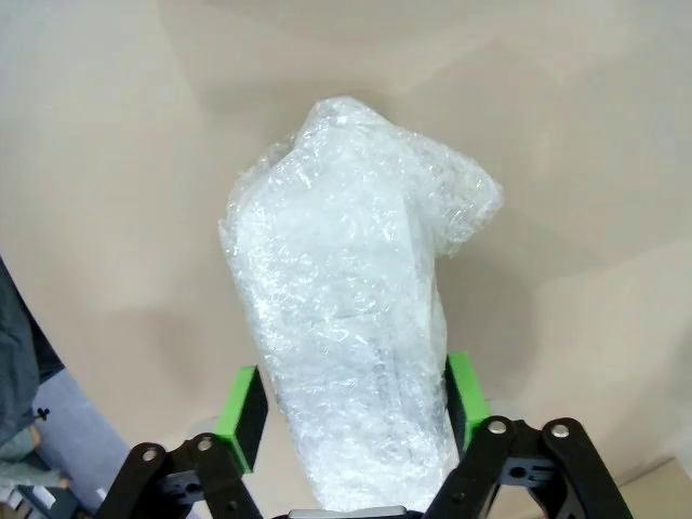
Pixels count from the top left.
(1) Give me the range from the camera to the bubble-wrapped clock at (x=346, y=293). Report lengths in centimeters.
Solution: About 10.1cm.
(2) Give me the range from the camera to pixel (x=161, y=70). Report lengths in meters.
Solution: Looks like 0.150m.
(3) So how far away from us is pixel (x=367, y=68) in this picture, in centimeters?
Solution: Maybe 15.1cm.
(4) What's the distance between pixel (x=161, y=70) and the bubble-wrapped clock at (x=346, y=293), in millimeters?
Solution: Estimated: 138mm.
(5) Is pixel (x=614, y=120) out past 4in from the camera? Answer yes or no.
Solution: Yes
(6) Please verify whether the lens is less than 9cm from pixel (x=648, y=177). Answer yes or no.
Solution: No
